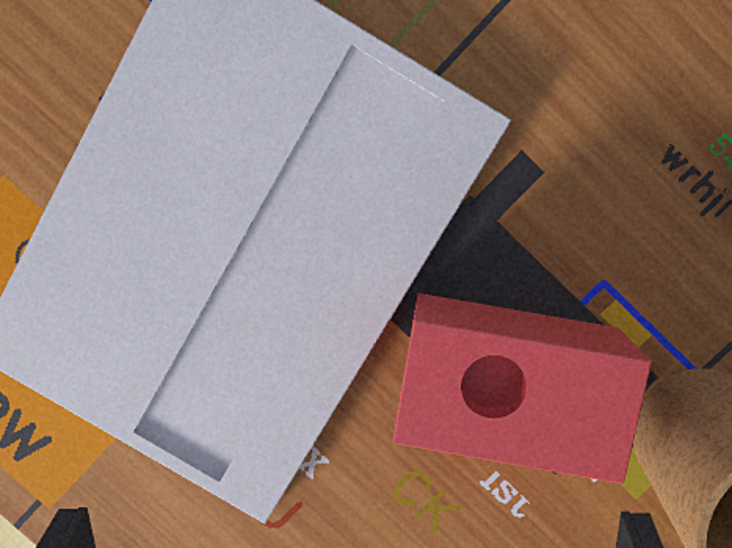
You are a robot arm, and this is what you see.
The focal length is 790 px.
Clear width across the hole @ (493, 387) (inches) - 0.9 in
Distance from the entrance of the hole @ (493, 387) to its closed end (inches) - 0.5 in
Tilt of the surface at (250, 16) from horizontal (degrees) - 0°
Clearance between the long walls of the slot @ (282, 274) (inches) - 1.5 in
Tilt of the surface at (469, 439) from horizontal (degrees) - 0°
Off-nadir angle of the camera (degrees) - 10°
